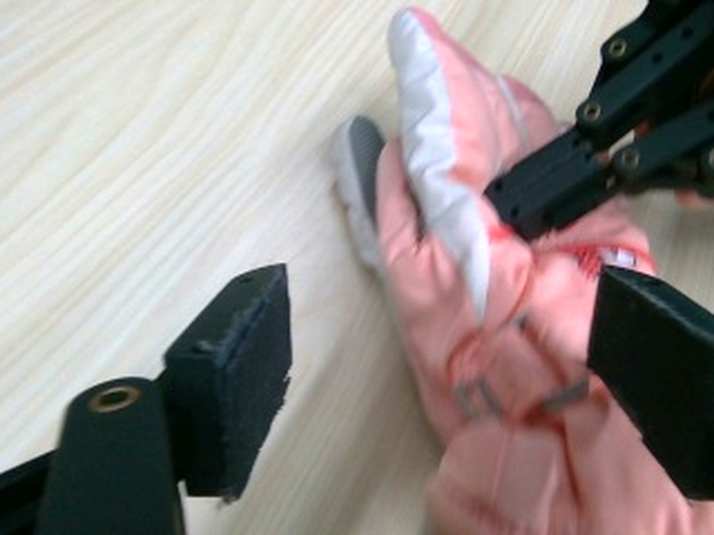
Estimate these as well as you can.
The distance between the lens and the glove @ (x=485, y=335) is 137 millimetres.
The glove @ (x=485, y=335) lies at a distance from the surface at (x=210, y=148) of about 152 millimetres.
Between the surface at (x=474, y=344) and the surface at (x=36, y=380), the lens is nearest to the surface at (x=474, y=344).
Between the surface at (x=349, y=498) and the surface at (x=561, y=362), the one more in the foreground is the surface at (x=561, y=362).
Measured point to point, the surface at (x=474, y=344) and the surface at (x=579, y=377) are 34 millimetres apart.
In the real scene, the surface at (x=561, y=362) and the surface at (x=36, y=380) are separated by 169 millimetres, point to point.
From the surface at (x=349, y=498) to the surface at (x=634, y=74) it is 167 millimetres.
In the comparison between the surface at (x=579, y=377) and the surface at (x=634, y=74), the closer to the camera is the surface at (x=579, y=377).
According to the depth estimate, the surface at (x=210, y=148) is 223 millimetres from the camera.
